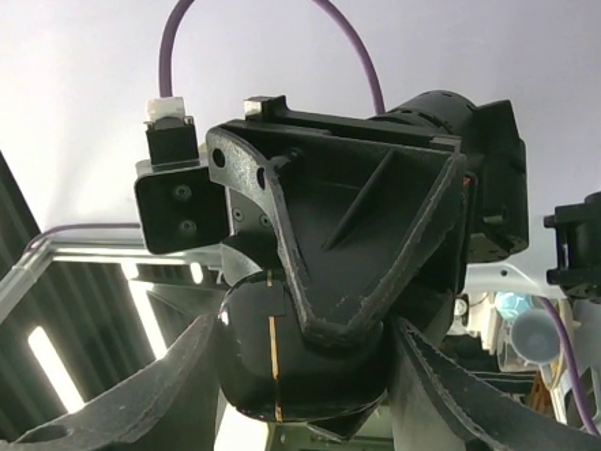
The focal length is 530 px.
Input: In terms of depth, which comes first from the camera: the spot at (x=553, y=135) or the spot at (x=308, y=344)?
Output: spot at (x=308, y=344)
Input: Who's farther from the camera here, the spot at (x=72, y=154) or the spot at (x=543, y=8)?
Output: spot at (x=72, y=154)
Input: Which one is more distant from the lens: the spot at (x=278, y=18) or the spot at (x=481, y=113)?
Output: spot at (x=278, y=18)
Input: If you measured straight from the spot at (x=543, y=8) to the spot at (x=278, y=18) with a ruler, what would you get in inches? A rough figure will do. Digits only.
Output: 12
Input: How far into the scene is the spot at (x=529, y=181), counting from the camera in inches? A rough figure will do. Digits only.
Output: 30
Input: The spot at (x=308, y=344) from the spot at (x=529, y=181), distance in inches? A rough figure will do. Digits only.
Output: 28
